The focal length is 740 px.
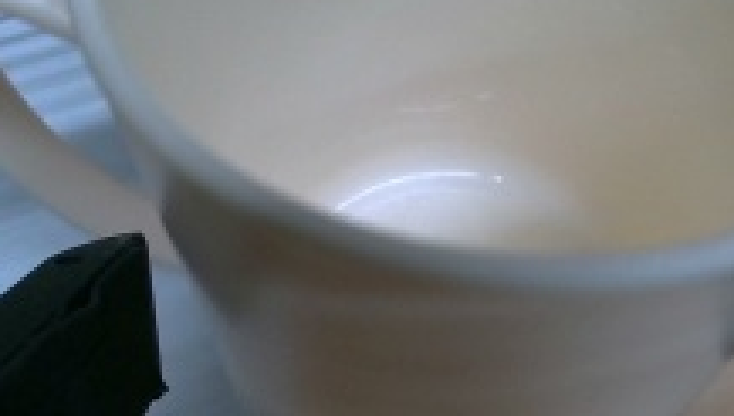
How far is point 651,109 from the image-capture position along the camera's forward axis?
123 millimetres

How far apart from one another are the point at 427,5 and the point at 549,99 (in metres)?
0.029

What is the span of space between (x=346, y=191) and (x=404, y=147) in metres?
0.015

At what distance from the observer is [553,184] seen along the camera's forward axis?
0.145 meters

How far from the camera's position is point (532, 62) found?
0.134 metres

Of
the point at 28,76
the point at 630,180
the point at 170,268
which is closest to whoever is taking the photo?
the point at 630,180

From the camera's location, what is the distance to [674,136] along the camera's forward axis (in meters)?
0.120

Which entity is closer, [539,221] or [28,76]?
[539,221]

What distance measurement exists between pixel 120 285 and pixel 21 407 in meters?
0.019

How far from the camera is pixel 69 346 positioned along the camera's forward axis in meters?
0.076

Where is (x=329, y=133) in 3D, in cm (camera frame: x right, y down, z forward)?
(-0.7, -1.4, 14.0)

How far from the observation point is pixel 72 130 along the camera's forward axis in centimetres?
17.6

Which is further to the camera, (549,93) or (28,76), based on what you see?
(28,76)

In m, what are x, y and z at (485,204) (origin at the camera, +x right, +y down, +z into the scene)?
(0.024, -0.001, 0.149)

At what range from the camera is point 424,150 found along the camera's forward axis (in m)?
0.150

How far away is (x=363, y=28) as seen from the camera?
128 millimetres

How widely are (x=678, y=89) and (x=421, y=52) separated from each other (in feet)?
0.148
